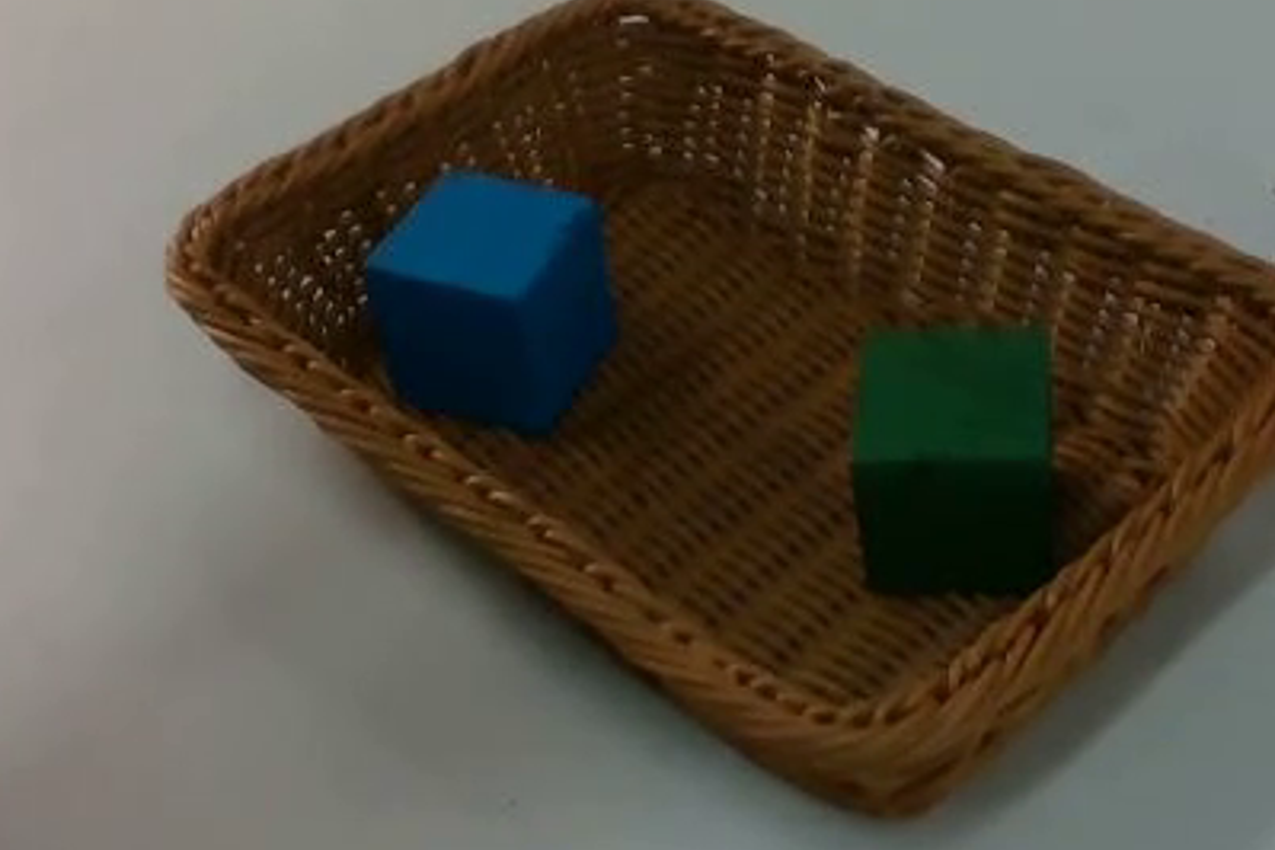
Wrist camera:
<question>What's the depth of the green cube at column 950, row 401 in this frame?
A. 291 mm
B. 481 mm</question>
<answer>B.</answer>
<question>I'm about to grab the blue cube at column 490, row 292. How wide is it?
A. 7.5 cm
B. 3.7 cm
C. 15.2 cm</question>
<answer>A.</answer>
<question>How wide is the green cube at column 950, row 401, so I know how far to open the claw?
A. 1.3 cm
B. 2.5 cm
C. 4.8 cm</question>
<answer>C.</answer>
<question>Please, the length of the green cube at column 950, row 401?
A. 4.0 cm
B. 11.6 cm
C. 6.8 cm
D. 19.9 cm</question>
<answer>C.</answer>
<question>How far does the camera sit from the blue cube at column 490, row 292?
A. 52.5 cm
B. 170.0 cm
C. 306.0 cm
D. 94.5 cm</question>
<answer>A.</answer>
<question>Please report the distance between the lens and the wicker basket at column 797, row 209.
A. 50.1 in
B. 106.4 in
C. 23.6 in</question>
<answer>C.</answer>
